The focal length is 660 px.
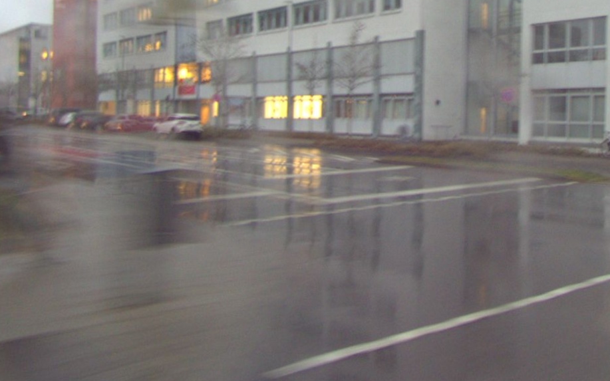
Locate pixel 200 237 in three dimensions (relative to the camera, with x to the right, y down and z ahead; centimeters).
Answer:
(-138, 60, 926)

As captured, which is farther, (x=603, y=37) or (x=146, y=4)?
(x=146, y=4)

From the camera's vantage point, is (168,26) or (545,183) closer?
(545,183)

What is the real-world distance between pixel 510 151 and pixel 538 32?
8.76 meters

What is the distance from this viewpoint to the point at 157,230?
9648 millimetres

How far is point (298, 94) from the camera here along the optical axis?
2098 inches

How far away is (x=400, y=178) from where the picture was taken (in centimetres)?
1752

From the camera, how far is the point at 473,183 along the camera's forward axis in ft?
53.4

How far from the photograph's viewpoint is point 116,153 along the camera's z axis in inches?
1100

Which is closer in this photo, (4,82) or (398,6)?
(4,82)

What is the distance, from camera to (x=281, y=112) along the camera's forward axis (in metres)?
55.3

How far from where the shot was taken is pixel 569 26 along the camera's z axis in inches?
1290

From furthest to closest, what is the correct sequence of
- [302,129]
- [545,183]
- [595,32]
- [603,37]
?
1. [302,129]
2. [603,37]
3. [595,32]
4. [545,183]

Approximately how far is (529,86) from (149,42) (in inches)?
2048

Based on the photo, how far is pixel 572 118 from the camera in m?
33.3

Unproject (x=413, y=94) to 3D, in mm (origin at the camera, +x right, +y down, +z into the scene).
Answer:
(7205, -6041, 42833)

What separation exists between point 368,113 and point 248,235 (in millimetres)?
38006

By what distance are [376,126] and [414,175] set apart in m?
27.4

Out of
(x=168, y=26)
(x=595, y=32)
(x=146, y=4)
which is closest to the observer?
(x=595, y=32)

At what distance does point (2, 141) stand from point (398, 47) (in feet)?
128

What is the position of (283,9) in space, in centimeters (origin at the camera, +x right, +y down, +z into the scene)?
(-181, -1446, 5439)

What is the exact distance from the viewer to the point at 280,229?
997cm

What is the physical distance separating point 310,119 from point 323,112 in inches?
58.3
